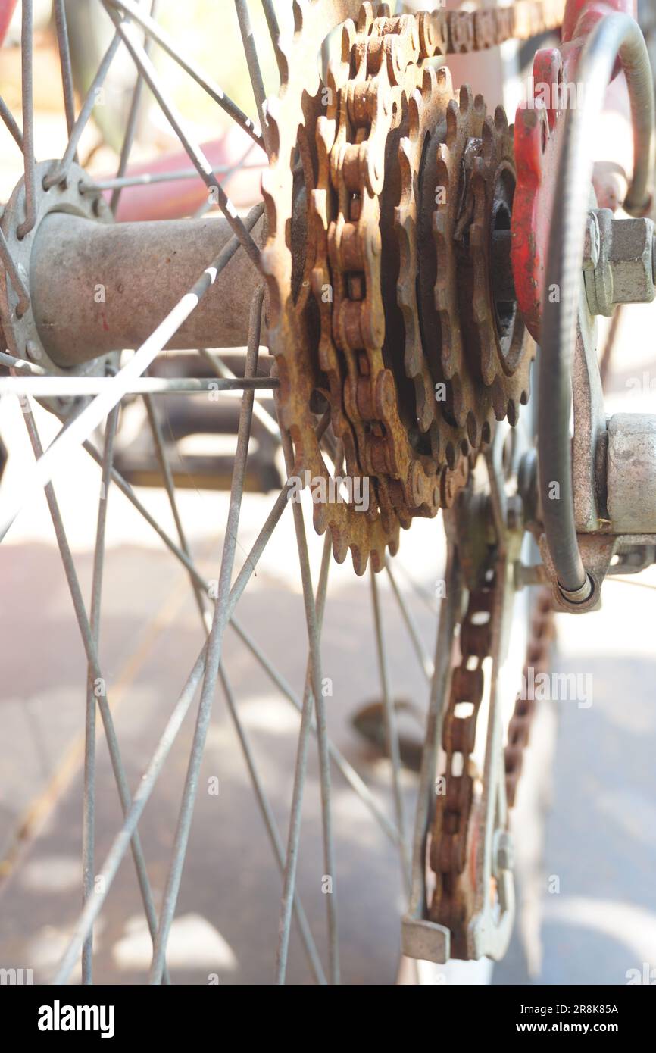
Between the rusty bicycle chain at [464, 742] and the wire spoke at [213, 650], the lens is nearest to the wire spoke.
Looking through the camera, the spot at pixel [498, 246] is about 29.3cm away.
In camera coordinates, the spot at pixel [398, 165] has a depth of 28.2cm.
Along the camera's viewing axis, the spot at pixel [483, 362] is 29.7cm out.
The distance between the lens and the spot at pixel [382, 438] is 28.5cm.
